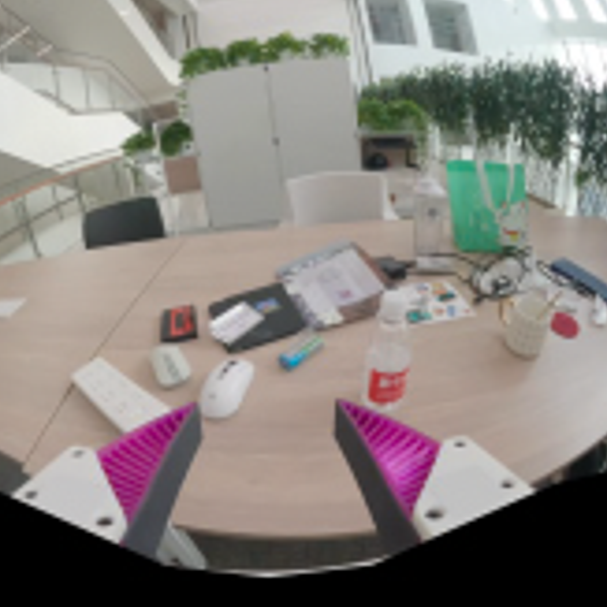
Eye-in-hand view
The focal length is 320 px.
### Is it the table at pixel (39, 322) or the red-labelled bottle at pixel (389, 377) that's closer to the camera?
The red-labelled bottle

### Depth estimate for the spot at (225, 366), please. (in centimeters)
47.7 cm

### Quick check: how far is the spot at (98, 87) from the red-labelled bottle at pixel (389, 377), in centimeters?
584.3 cm

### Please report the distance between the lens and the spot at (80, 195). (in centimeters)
343.2 cm

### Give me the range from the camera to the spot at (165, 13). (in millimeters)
4508 mm

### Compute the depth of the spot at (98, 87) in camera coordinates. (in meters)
3.580 m

